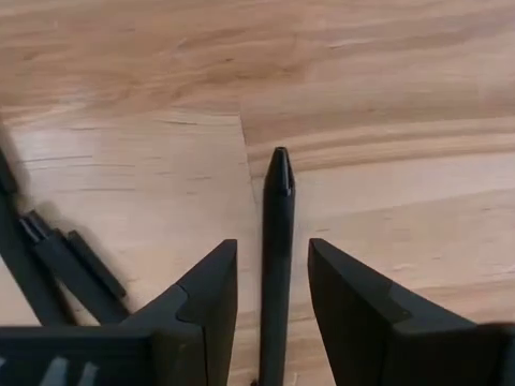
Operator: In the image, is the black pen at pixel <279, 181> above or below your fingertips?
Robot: Above
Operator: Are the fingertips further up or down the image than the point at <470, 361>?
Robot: Up
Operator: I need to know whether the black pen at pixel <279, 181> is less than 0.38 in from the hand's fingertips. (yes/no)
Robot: No
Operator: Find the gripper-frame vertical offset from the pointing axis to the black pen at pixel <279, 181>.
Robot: 0.8 in up
